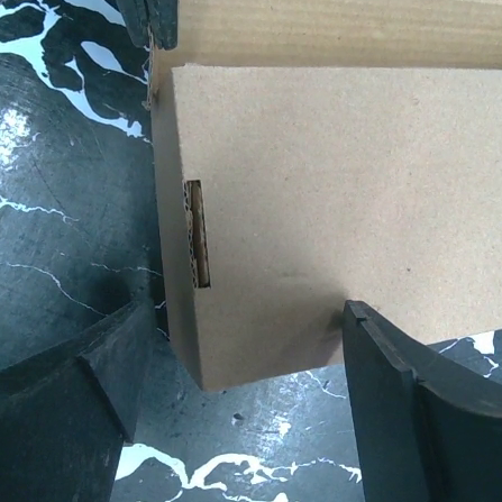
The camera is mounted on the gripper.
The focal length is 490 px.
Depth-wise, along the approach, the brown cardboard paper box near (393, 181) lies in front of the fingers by 31 mm.
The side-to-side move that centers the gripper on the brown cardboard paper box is 47 mm to the right.
